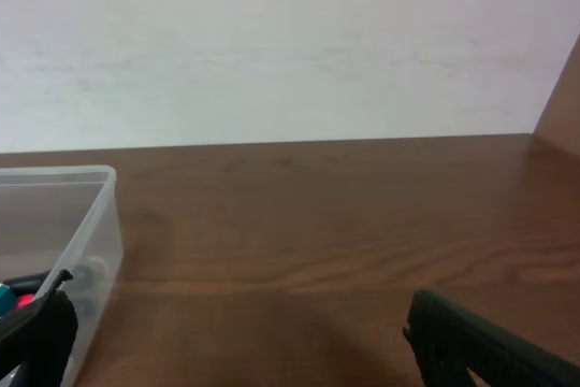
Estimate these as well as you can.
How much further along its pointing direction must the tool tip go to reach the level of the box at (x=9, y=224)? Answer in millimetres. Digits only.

239

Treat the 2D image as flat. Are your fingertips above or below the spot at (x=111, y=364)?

above

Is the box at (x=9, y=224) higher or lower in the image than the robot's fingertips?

higher

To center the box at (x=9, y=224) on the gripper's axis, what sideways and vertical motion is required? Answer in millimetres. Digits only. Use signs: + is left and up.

[240, -108]

